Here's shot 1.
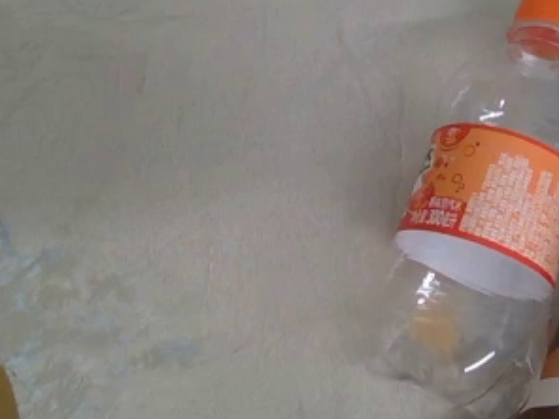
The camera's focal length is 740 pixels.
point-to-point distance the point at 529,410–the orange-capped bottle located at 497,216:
69 mm
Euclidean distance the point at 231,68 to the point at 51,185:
82 mm
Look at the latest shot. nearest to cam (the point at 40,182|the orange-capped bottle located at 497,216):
the orange-capped bottle located at 497,216
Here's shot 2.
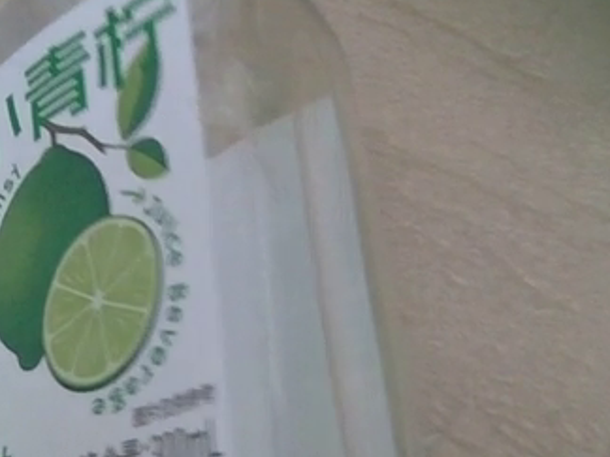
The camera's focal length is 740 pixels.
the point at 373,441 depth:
121 mm
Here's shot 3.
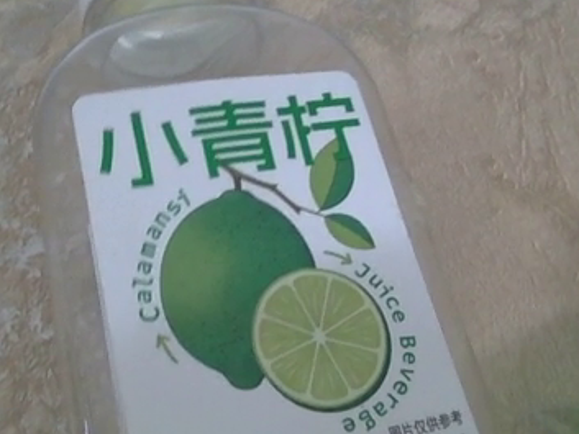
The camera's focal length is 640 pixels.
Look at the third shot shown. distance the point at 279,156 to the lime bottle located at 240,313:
29 mm
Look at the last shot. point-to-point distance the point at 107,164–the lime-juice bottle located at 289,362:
44 mm
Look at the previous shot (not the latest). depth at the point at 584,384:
118 mm
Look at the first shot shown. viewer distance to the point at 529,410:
250 mm
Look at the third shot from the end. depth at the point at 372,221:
291 mm
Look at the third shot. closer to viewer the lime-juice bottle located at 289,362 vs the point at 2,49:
the lime-juice bottle located at 289,362
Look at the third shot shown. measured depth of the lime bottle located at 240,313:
98 mm
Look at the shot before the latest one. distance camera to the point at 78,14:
114 mm
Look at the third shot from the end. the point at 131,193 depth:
288 mm
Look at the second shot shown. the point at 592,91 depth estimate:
140 mm
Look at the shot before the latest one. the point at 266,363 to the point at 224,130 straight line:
32 mm
